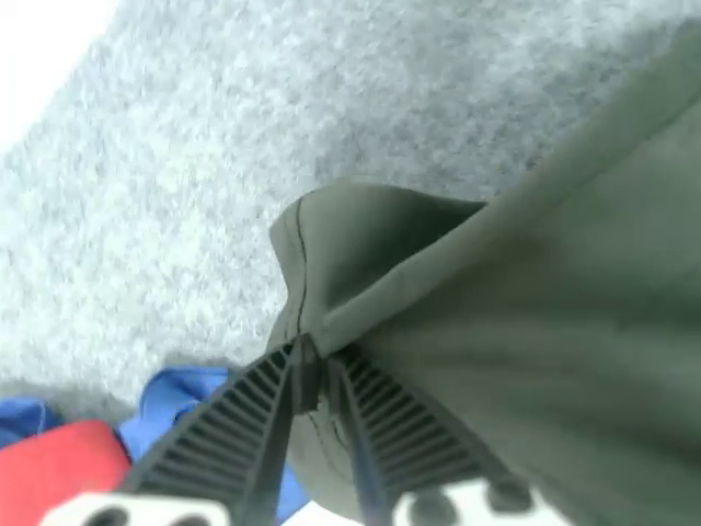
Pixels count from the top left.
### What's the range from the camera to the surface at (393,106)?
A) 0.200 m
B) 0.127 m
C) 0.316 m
A

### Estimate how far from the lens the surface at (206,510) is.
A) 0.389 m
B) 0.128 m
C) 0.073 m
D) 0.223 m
C

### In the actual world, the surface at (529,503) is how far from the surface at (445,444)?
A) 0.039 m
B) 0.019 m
B

